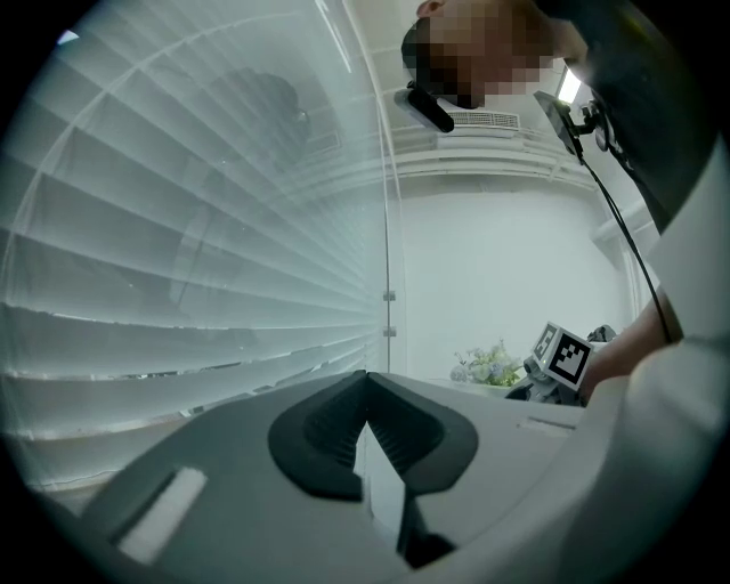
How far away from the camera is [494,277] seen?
1634 mm

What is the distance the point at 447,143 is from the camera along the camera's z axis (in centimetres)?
139.6

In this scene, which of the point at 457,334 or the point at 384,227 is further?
the point at 457,334

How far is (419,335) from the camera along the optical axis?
67.78 inches

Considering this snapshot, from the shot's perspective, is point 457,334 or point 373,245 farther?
point 457,334

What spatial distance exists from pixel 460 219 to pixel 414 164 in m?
0.843

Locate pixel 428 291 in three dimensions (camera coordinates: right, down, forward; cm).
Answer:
(69.8, 0.7, 179.3)

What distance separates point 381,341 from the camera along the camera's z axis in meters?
0.528

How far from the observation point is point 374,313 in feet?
1.559

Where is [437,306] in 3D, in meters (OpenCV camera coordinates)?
(0.781, 0.164, 1.738)

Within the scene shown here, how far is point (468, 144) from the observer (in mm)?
1344

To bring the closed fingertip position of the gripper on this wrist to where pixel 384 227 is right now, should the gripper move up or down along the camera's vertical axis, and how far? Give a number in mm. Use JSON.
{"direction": "up", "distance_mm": 289}

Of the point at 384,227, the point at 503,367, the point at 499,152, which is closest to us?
the point at 503,367

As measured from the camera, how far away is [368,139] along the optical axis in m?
0.503

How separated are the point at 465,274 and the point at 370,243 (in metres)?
1.684

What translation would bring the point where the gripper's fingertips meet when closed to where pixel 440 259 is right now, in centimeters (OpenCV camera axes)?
(85.9, -40.6, 171.6)

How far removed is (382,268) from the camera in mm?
566

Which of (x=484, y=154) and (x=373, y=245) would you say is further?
(x=484, y=154)

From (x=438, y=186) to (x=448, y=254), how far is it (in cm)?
102.2

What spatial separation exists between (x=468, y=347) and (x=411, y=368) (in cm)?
63.5

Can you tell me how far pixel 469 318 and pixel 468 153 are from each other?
179.7 cm

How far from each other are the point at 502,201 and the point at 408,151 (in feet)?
4.555

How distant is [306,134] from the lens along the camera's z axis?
18.7 cm

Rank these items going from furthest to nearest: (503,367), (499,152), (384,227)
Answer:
(499,152) > (384,227) > (503,367)

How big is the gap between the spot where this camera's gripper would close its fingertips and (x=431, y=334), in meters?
1.779

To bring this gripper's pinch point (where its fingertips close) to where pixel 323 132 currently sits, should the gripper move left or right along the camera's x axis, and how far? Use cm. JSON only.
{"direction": "left", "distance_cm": 7.6}

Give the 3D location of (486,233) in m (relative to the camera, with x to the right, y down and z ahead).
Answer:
(1.457, -0.684, 1.741)
